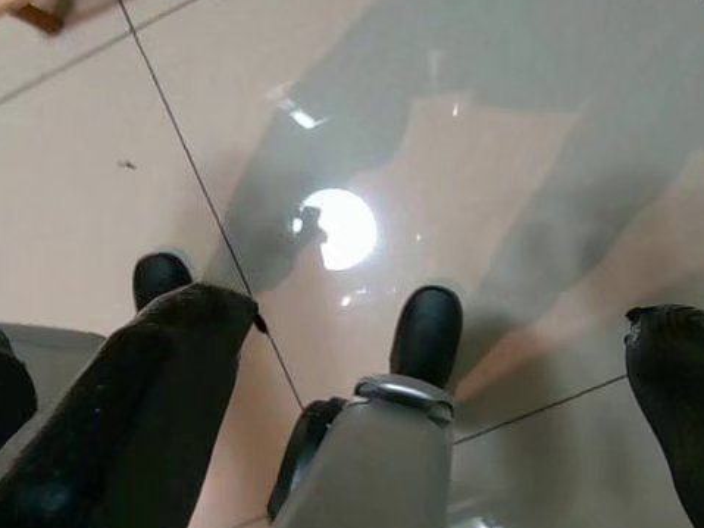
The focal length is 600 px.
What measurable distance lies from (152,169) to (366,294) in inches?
11.01

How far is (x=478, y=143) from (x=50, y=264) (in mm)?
505

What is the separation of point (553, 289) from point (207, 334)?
57.7cm

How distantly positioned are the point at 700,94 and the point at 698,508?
24.26 inches

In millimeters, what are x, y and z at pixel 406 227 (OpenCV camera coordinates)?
(59, -40, 638)

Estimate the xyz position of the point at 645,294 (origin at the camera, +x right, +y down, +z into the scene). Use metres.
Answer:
(0.305, 0.032, 0.598)

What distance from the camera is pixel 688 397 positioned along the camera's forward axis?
80 mm

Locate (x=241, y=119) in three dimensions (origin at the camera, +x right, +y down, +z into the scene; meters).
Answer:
(-0.119, -0.158, 0.660)

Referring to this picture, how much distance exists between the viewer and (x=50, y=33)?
0.69 m

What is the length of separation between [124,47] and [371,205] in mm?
326

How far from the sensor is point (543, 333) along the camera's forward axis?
621mm

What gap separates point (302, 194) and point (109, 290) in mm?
251

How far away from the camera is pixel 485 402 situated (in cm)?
64.1

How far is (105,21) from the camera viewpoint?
2.212 ft

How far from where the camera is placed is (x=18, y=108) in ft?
2.31

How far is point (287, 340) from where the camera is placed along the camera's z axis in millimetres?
672

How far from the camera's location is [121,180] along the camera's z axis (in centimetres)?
69.3

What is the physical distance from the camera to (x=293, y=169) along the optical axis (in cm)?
65.5
